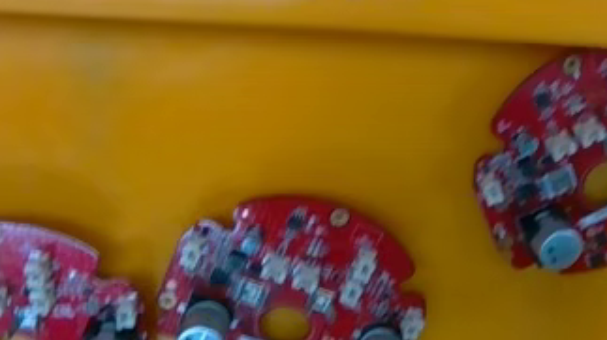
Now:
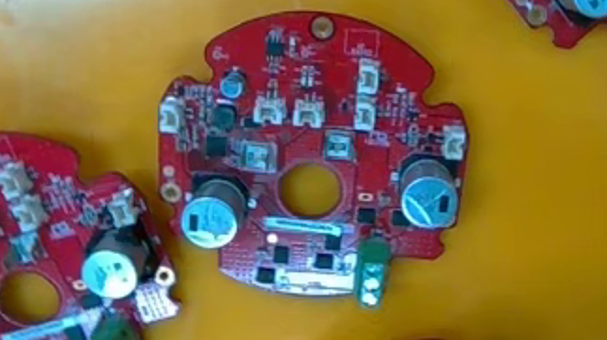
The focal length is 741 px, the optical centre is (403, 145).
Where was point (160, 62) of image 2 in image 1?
[189, 194]
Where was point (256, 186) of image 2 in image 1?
[241, 312]
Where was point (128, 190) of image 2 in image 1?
[133, 295]
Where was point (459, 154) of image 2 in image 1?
[415, 337]
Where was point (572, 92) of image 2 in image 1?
[510, 298]
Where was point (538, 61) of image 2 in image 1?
[493, 269]
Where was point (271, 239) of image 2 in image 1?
out of view
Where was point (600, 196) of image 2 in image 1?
out of view
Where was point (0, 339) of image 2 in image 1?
out of view
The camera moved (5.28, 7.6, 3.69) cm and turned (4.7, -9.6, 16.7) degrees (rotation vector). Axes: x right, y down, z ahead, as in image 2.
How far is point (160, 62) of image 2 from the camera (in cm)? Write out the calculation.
Same point in image 1: (189, 194)
Lens distortion: small
With the camera's turn undone = (189, 194) rotated by (-4.7, 9.6, -16.7) degrees = (346, 293)
Parallax in y = 293 - 62 = 231 px
Pixels from centre = 293 - 145 = 148 px
Depth = (focal length * move down - pixels from centre * move ahead) / parallax = (741 * 7.6 - 148 * 3.69) / 231 = (5631.6 - 546.12) / 231 = 5085.48 / 231 = 22.0 cm
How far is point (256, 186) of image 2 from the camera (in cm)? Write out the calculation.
Same point in image 1: (241, 312)
Lens distortion: small
With the camera's turn undone = (241, 312) rotated by (-4.7, 9.6, -16.7) degrees = (427, 395)
Parallax in y = 395 - 186 = 209 px
Pixels from centre = 395 - 145 = 250 px
Depth = (focal length * move down - pixels from centre * move ahead) / parallax = (741 * 7.6 - 250 * 3.69) / 209 = (5631.6 - 922.5) / 209 = 4709.1 / 209 = 22.5 cm
